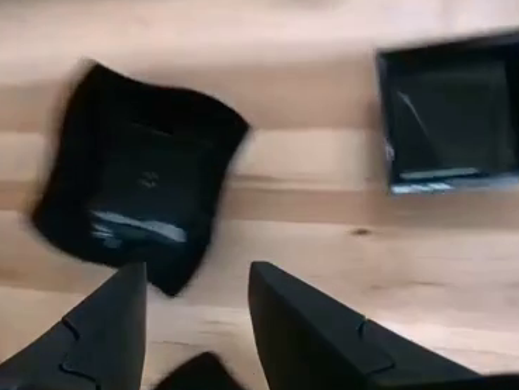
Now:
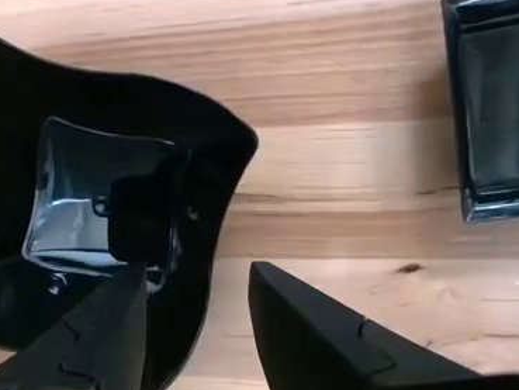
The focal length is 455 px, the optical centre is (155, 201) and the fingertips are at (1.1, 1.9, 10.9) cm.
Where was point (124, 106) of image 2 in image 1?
[172, 110]
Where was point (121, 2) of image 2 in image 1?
[175, 45]
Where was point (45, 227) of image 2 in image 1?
[111, 193]
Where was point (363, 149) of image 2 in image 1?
[326, 148]
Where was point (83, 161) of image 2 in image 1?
[139, 147]
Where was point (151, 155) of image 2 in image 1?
[185, 144]
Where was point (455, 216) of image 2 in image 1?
[390, 196]
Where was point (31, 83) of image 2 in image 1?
[116, 95]
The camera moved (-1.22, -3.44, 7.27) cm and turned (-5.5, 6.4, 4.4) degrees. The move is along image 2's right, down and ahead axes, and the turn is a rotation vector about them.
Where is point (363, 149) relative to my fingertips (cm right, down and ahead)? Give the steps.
Same point in image 1: (326, 148)
Lens distortion: small
Corrected for the turn = (326, 148) rotated by (5.5, -6.4, -4.4) degrees = (266, 95)
Shift in x = 266 − 363 = -97 px
Pixels from centre = 266 − 155 = 111 px
Depth = (focal length × move right − pixels from centre × move ahead) ÷ shift = (455 × (-1.22) − 111 × 7.27) ÷ (-97) = (-555.1 − 806.97) ÷ (-97) = -1362.07 ÷ (-97) = 14.0 cm
Right of the camera = (x − centre x) × depth ÷ focal length = (363 − 155) × 14.0 ÷ 455 = 6.4 cm
Down from the camera = (y − centre y) × depth ÷ focal length = (149 − 201) × 14.0 ÷ 455 = -1.6 cm
Offset = (right, down, depth) − fingertips = (6.4, -1.6, 14.0) − (1.1, 1.9, 10.9) = (5.3, -3.5, 3.1) cm
Between the fingers? no
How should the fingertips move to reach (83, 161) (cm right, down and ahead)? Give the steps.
Same point in image 1: (139, 147)
Lens distortion: small
Corrected for the turn = (139, 147) rotated by (5.5, -6.4, -4.4) degrees = (81, 105)
Shift in y = 105 − 161 = -56 px
Pixels from centre = 105 − 201 = -96 px
Depth = (focal length × move down − pixels from centre × move ahead) ÷ shift = (455 × (-3.44) − (-96) × 7.27) ÷ (-56) = (-1565.2 − (-697.92)) ÷ (-56) = -867.28 ÷ (-56) = 15.5 cm
Right of the camera = (x − centre x) × depth ÷ focal length = (83 − 155) × 15.5 ÷ 455 = -2.5 cm
Down from the camera = (y − centre y) × depth ÷ focal length = (161 − 201) × 15.5 ÷ 455 = -1.4 cm
Offset = (right, down, depth) − fingertips = (-2.5, -1.4, 15.5) − (1.1, 1.9, 10.9) = (-3.6, -3.3, 4.6) cm
Between the fingers? no
